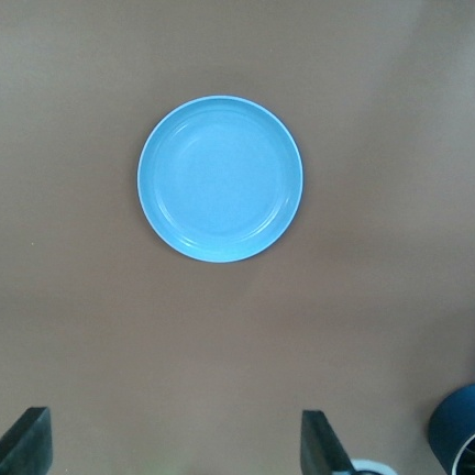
Query: which direction should the robot hand go, and how much, to face the blue plate located at [221, 169] straight on
Result: Right 3.1 centimeters, then up 13.5 centimeters.
Query: Along the gripper's pointing direction, would the blue plate located at [221, 169] lie beyond a 70 centimeters advance? (yes/no)
Result: No.
